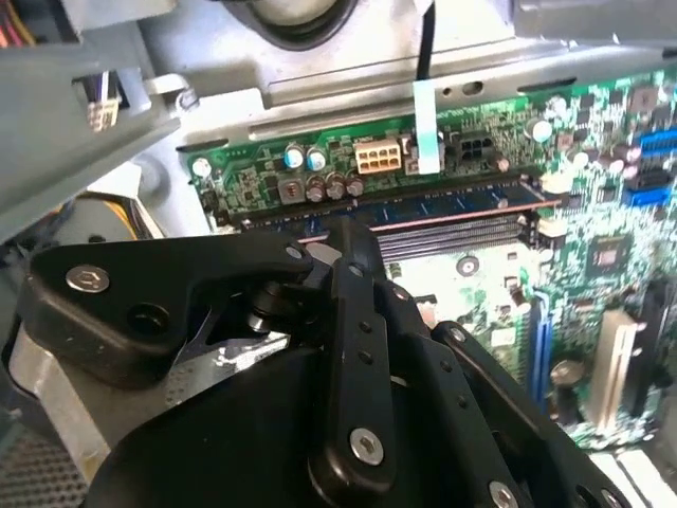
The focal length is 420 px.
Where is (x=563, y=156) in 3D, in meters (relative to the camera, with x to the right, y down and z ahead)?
(0.102, -0.044, 0.188)

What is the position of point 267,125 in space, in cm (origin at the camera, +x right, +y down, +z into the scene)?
(-3.2, -5.8, 18.9)

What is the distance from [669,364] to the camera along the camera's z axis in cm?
24.9

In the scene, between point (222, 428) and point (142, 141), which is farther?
point (142, 141)

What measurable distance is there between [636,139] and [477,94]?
74 mm

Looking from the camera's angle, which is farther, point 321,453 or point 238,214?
point 238,214

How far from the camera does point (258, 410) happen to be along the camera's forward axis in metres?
0.07

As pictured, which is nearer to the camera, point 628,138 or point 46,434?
point 46,434

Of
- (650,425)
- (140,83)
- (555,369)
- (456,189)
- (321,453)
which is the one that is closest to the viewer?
(321,453)

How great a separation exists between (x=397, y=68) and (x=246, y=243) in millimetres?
123

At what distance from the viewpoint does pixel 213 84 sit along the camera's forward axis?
186mm

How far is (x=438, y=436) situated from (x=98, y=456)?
0.05 metres

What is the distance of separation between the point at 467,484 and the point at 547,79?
0.586ft

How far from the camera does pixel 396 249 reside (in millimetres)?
204

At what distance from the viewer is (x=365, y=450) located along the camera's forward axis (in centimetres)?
6.2

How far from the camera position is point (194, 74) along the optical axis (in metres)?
0.18

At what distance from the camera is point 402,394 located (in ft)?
0.29

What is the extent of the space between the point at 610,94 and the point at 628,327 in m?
0.12

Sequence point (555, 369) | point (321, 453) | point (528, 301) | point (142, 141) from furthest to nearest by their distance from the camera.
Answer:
point (555, 369), point (528, 301), point (142, 141), point (321, 453)

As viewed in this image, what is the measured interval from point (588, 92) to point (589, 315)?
0.12 metres

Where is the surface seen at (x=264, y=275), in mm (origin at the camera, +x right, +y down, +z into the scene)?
(-17, 5, 100)

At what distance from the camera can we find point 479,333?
0.24 meters

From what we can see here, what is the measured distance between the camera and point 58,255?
0.232 ft
